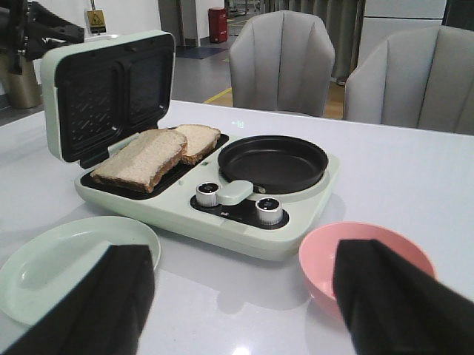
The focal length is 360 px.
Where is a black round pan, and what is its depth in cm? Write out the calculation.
Position in the image: (282, 164)
Edges: (219, 164), (326, 164)
Size in the image = 326 − 219 = 107 px
Physical size ≈ 15.5 cm
Distance from the camera = focal length × physical size / size in the image = 360 × 15.5 / 107 = 52.1 cm
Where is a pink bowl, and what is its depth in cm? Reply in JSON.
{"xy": [318, 247], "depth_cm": 41.6}
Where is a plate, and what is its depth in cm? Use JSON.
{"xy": [38, 275], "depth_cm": 44.3}
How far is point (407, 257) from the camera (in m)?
0.399
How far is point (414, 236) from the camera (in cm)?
49.8
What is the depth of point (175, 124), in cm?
89.9
